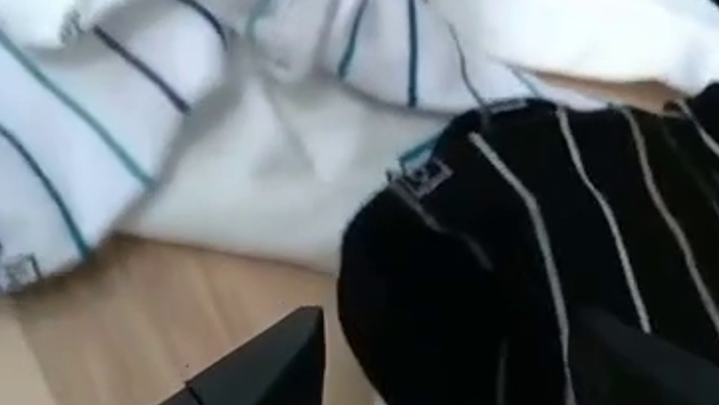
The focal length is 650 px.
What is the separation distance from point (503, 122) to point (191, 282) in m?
0.08

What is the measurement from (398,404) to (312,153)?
6.6 cm

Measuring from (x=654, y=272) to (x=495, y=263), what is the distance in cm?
3.5

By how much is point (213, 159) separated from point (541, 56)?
106 millimetres

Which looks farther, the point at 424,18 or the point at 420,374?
the point at 424,18

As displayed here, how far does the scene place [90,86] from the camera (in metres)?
0.16

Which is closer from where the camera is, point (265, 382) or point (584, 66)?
point (265, 382)

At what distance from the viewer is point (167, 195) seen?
0.16 metres

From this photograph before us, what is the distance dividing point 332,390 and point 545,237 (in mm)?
61

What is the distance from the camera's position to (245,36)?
157 mm

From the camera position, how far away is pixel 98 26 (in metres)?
0.17

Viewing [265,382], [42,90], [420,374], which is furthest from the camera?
[42,90]

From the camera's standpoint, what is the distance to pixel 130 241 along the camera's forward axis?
0.530ft

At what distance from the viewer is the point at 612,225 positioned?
13.7 cm

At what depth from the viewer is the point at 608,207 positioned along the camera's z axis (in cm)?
13.8

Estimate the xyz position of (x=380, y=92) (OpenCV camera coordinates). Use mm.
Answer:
(6, -28, 165)

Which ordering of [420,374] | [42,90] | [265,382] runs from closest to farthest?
[265,382] < [420,374] < [42,90]

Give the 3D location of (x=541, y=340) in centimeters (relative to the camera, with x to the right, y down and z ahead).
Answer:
(3.8, 2.9, 13.1)

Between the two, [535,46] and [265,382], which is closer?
[265,382]

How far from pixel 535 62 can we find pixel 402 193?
9.1cm

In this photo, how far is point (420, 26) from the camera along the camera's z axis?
17.4cm

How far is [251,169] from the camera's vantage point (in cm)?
16.1

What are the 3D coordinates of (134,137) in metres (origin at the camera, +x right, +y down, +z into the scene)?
(-0.054, -0.015, 0.157)
